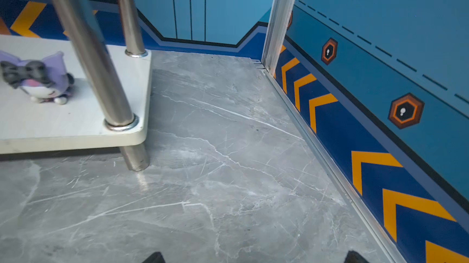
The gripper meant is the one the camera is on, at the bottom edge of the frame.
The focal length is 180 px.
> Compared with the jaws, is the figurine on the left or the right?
left
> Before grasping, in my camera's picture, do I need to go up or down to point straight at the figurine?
up
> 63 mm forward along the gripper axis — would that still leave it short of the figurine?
yes
